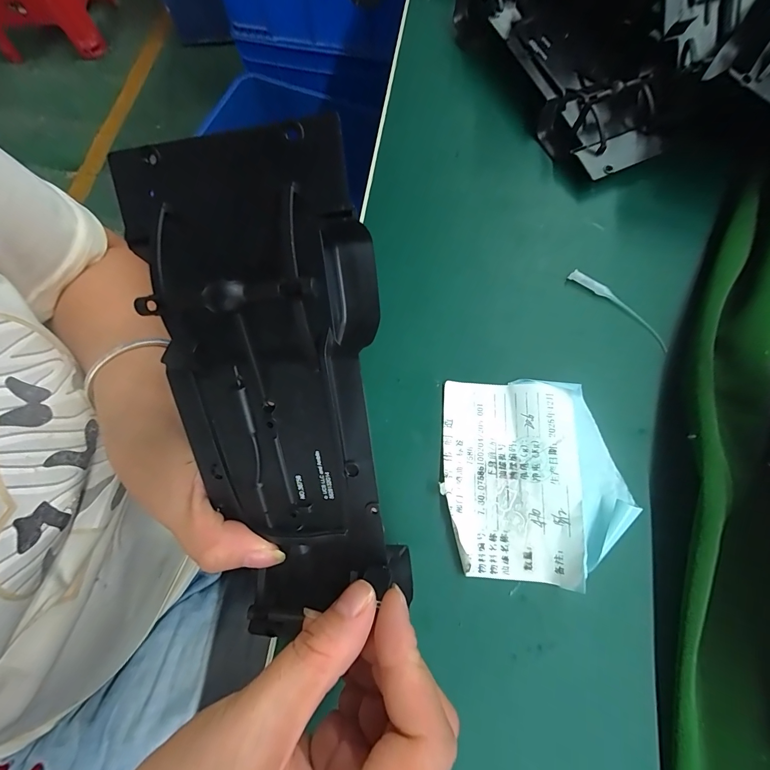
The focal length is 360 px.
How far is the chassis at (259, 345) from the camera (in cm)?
12.2
